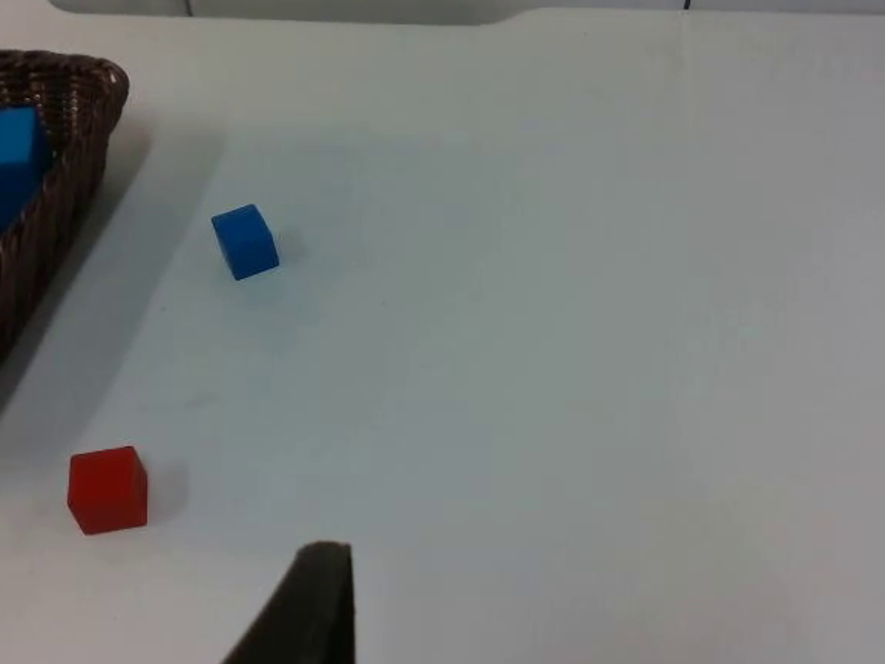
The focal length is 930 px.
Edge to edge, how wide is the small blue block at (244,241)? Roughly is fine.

31 mm

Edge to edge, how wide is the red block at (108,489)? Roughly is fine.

36 mm

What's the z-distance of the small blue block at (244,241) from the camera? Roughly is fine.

535 mm

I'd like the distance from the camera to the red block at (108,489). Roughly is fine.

425 mm

